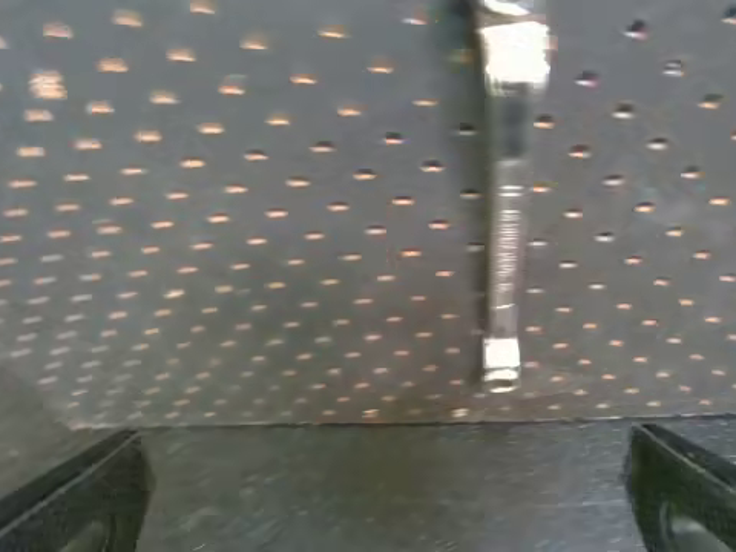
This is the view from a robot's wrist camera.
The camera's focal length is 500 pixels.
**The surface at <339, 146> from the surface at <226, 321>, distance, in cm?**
Around 11.7 cm, point to point.

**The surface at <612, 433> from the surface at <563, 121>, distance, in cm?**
Around 19.1 cm, point to point.

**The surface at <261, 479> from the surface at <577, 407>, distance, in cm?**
Around 18.9 cm, point to point.

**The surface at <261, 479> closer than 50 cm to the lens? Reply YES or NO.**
YES.

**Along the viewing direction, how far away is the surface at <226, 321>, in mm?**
The surface at <226, 321> sits about 251 mm away.

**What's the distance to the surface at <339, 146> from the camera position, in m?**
0.179 m.

